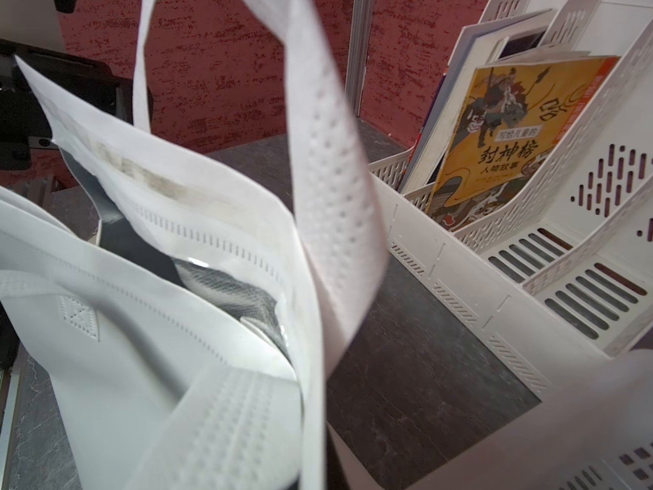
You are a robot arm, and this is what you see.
Quick one: fingertip distance to the bag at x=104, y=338?
(1) 9.7 cm
(2) 16.9 cm
(3) 5.6 cm
(4) 3.2 cm
1
How far left/right, up/down and in/out from the fingertips is the yellow-cover book?
(1) left by 23.7 cm, down by 8.2 cm, forward by 26.8 cm
(2) left by 23.7 cm, up by 8.2 cm, forward by 26.8 cm
(3) right by 23.7 cm, down by 8.2 cm, forward by 26.8 cm
(4) right by 23.7 cm, up by 8.2 cm, forward by 26.8 cm
4
